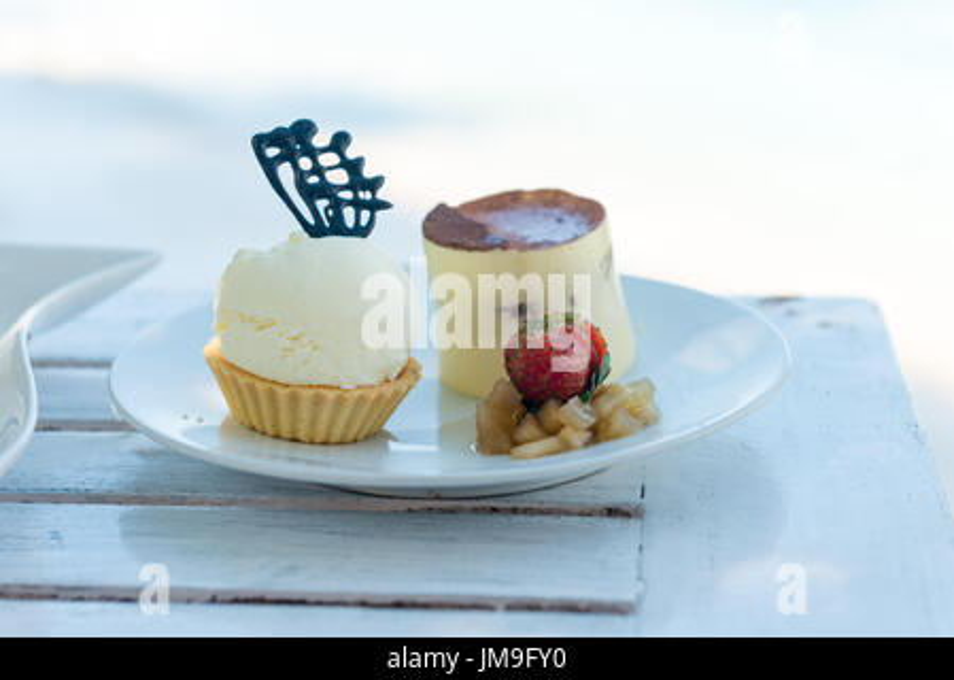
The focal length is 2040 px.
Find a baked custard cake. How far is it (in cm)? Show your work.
Pixel: (523, 253)
Endpoints: (432, 283), (612, 262)
Size in pixels = √((612 - 432)² + (283 - 262)²) = 181 px
True size ≈ 6.6 cm
Depth = focal length · true size / size in pixels = 2040 · 6.6 / 181 = 74.4 cm
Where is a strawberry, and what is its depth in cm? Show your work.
Pixel: (557, 360)
Endpoints: (506, 366), (608, 353)
Size in pixels = √((608 - 506)² + (366 - 353)²) = 103 px
True size ≈ 3.3 cm
Depth = focal length · true size / size in pixels = 2040 · 3.3 / 103 = 65.4 cm
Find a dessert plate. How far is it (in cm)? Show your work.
Pixel: (436, 417)
Endpoints: (124, 417), (787, 372)
Size in pixels = √((787 - 124)² + (417 - 372)²) = 665 px
True size ≈ 22.3 cm
Depth = focal length · true size / size in pixels = 2040 · 22.3 / 665 = 68.4 cm
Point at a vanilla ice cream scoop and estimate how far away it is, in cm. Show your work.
Pixel: (315, 313)
Endpoints: (215, 307), (409, 317)
Size in pixels = √((409 - 215)² + (317 - 307)²) = 194 px
True size ≈ 6.3 cm
Depth = focal length · true size / size in pixels = 2040 · 6.3 / 194 = 66.2 cm
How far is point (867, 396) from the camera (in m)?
0.729
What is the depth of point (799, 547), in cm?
61.0
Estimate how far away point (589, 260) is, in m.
0.736
